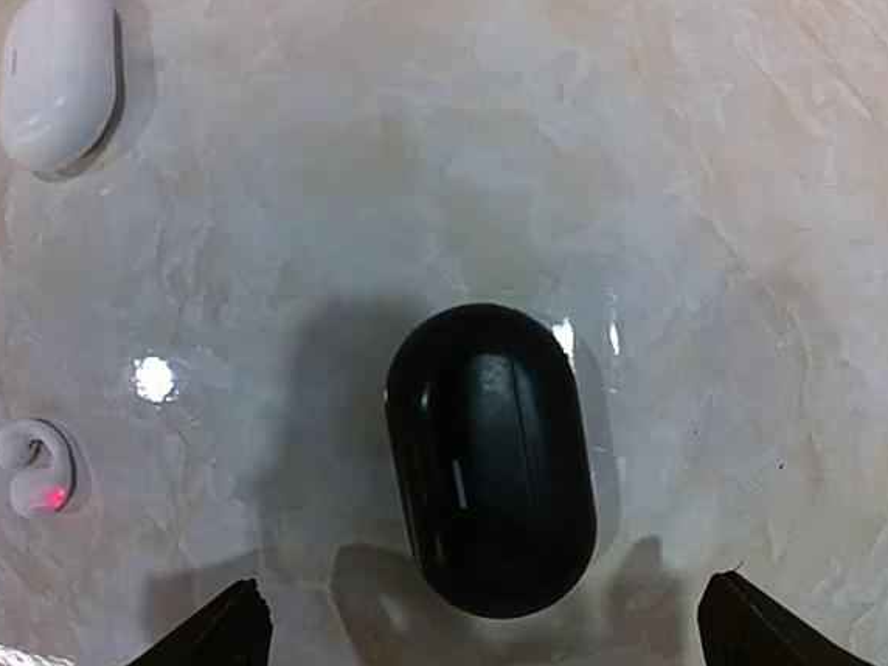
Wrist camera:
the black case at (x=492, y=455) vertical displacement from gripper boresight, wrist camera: 2.7 cm up
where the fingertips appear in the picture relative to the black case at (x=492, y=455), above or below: below
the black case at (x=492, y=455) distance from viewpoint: 9.7 cm
